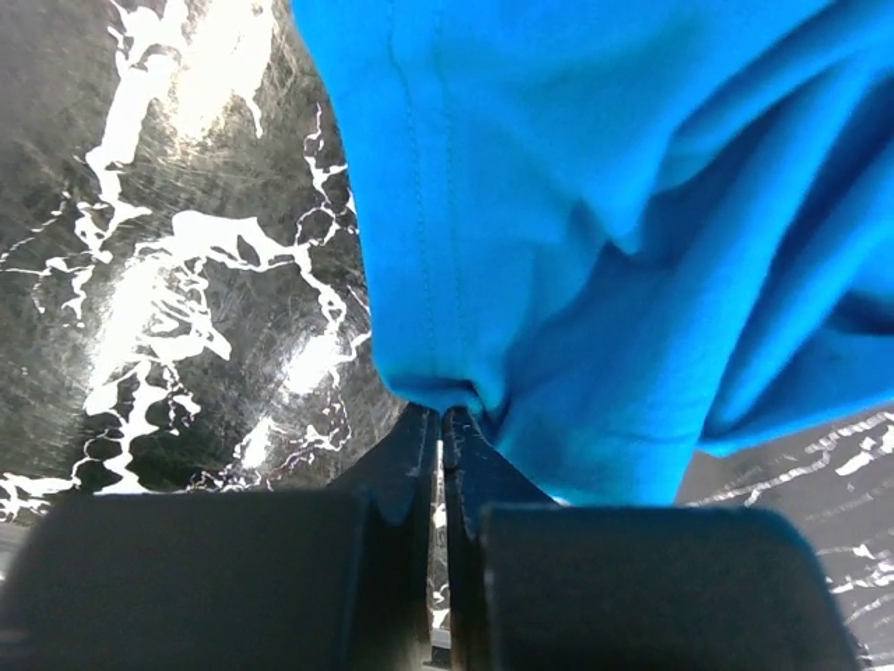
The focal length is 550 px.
Please say if the blue cloth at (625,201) is on the left or right of the tool.
For the blue cloth, it's right.
Would moving the gripper 1.8 cm in its pointing direction leave it still before the blue cloth? (Y/N)
N
